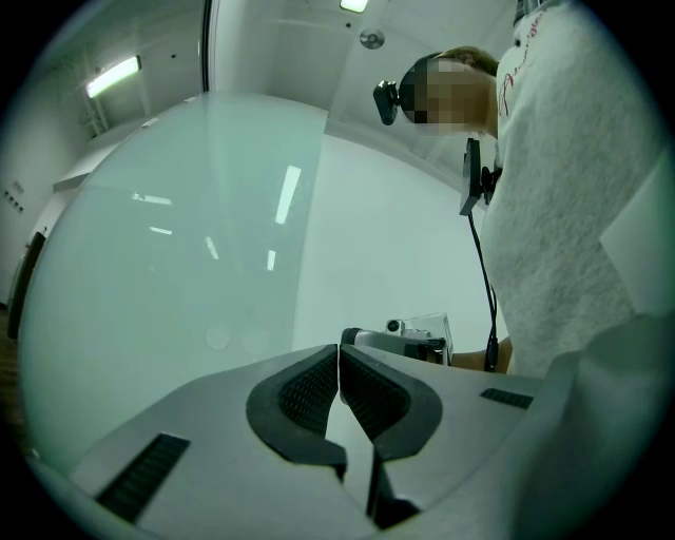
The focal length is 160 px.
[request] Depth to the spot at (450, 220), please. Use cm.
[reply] 106.5 centimeters
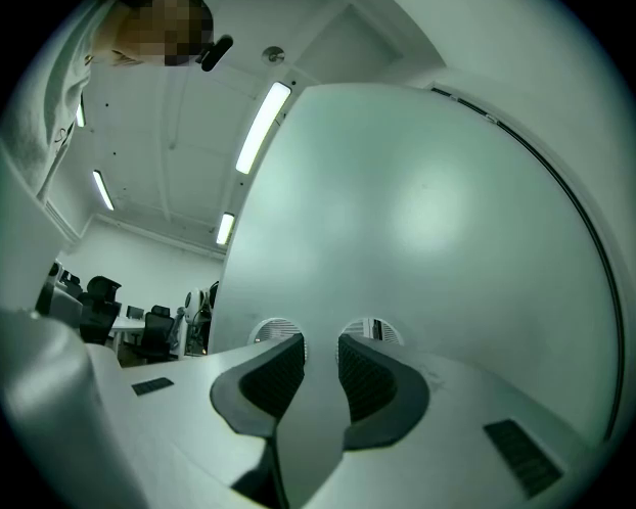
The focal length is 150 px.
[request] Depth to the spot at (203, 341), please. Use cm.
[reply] 139.5 centimeters
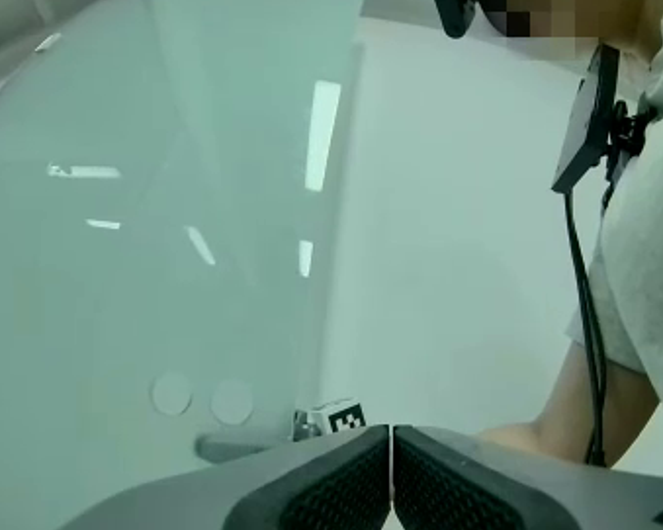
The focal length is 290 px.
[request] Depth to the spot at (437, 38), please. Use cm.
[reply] 101.4 centimeters
